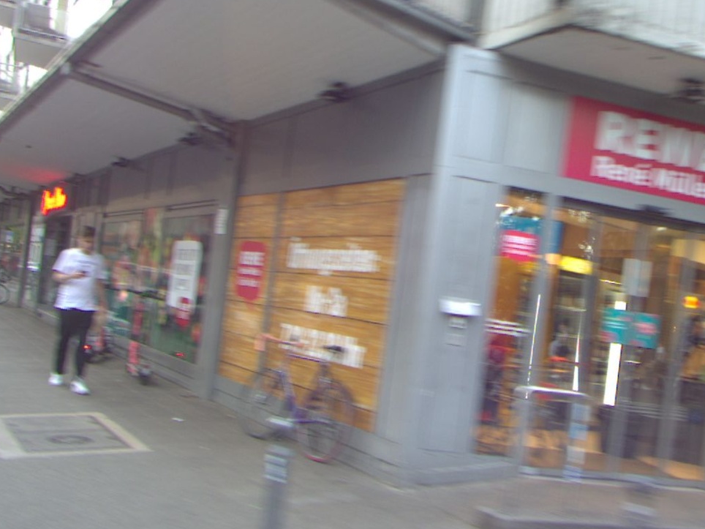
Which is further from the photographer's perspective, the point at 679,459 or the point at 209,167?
the point at 209,167

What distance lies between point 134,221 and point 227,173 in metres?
4.37

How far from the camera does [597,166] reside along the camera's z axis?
5.94 metres

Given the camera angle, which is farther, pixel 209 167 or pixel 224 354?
pixel 209 167

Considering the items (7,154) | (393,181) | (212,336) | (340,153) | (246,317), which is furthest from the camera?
(7,154)

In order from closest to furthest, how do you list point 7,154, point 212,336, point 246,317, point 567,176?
point 567,176 < point 246,317 < point 212,336 < point 7,154

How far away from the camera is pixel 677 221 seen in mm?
6186

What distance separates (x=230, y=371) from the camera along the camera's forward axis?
8.86 m

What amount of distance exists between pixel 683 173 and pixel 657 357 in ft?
7.46

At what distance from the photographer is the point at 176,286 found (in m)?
11.0

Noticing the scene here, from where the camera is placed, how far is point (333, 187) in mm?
7295

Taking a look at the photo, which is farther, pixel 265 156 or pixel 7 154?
pixel 7 154

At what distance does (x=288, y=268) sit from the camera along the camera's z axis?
26.0 ft

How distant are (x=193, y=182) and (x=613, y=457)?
6.88 meters

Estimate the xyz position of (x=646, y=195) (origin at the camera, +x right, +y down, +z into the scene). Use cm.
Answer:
(251, -58, 595)

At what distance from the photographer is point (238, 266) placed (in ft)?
29.8

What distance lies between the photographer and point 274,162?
8524mm

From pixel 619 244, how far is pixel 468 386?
551cm

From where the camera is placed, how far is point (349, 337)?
6679mm

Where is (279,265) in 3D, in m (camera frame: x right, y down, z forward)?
(-0.77, 0.02, 8.15)

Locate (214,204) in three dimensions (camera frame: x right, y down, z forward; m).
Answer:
(-1.79, -0.75, 10.11)

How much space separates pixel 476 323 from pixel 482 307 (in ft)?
0.43

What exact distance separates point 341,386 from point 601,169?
289 cm
